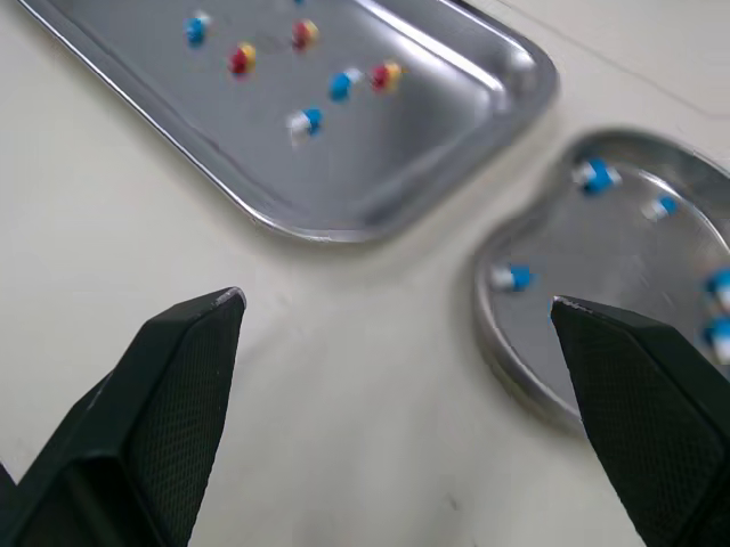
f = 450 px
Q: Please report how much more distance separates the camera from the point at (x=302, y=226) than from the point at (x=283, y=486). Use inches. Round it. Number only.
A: 1
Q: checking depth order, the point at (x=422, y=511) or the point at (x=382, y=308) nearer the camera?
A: point at (x=422, y=511)
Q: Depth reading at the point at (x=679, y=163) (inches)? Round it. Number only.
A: 9
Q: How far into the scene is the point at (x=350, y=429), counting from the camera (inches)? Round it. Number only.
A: 6
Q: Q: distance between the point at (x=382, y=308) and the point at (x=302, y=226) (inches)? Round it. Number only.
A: 2
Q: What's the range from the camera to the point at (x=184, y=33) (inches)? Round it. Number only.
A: 10
